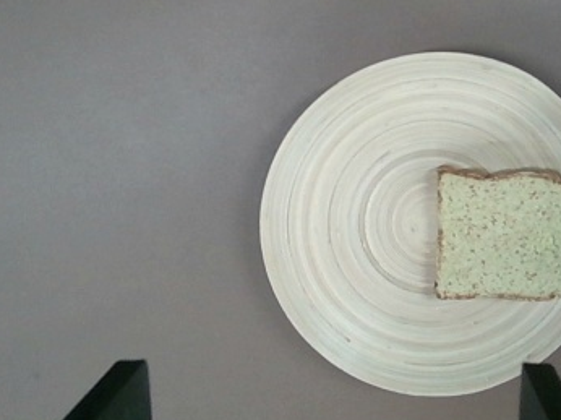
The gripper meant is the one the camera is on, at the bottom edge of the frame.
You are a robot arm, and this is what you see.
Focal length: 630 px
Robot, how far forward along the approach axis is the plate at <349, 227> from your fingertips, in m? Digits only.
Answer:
0.395
